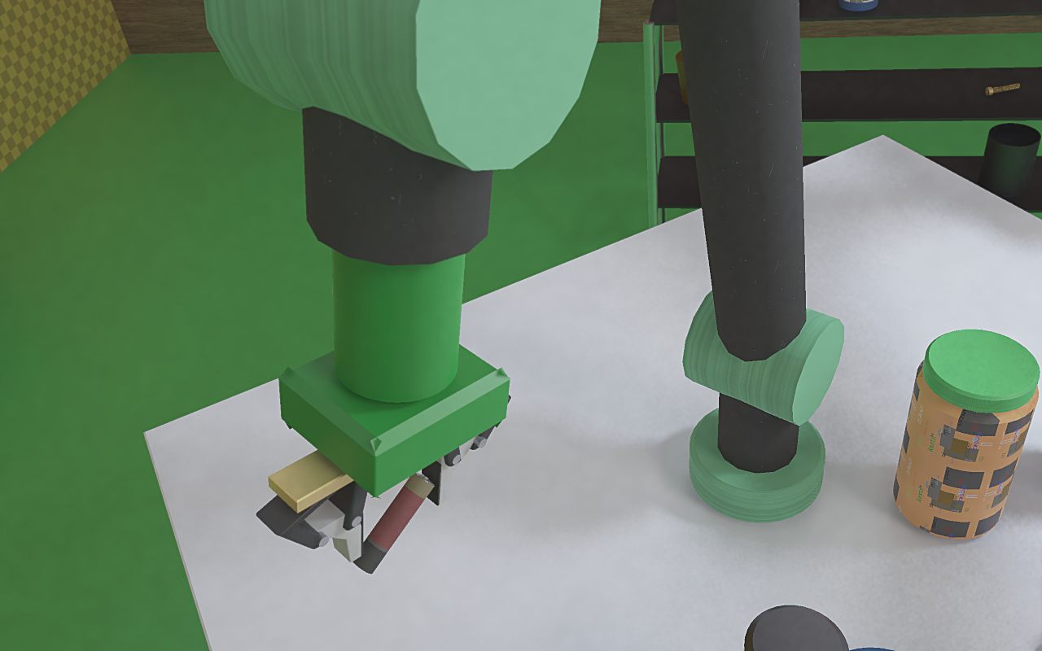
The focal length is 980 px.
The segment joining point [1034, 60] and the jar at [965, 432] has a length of 301.6 cm.
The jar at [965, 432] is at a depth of 63.1 cm.
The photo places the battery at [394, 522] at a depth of 39.7 cm.
